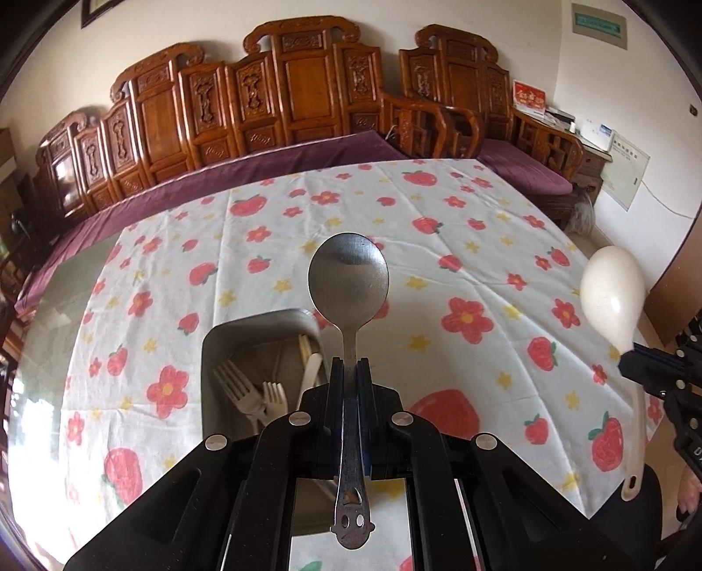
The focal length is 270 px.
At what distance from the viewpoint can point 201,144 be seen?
0.936 m

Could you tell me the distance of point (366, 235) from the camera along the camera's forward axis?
1.394 ft

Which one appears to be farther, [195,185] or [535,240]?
[195,185]

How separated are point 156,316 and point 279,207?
30.4 cm

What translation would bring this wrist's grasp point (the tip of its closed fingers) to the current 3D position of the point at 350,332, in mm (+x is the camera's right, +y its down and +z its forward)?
(0, -18, 7)

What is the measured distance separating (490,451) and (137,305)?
48.7 cm

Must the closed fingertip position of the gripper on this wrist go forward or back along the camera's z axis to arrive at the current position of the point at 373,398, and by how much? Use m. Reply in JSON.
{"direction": "back", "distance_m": 0.039}

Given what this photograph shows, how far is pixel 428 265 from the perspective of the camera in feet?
1.246

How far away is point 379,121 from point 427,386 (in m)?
1.219

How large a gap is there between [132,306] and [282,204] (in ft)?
1.122

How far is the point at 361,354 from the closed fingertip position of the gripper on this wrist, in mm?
166

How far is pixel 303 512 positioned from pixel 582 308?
47.7 centimetres

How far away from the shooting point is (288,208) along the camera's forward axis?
48.5 cm

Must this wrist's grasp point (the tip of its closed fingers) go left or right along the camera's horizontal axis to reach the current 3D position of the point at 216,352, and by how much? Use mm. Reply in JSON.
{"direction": "left", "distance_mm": 143}

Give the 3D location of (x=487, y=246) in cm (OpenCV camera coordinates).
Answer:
(22.9, -8.8, 40.7)

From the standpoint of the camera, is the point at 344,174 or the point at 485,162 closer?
the point at 344,174

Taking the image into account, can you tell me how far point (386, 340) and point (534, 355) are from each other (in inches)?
7.69

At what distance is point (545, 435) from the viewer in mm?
214

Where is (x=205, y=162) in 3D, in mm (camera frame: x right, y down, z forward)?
(-672, -628, 1000)

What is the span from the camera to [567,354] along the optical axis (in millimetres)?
273

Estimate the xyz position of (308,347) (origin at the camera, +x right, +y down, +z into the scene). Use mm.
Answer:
(-47, 54, 293)

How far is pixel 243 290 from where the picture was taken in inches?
14.11

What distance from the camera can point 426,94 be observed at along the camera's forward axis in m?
1.014

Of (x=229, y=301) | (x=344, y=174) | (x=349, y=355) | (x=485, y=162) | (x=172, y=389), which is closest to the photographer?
(x=349, y=355)

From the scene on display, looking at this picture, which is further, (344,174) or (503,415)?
(344,174)

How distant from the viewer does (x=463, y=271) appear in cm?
37.1

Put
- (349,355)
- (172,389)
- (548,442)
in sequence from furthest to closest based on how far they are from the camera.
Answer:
(172,389)
(548,442)
(349,355)
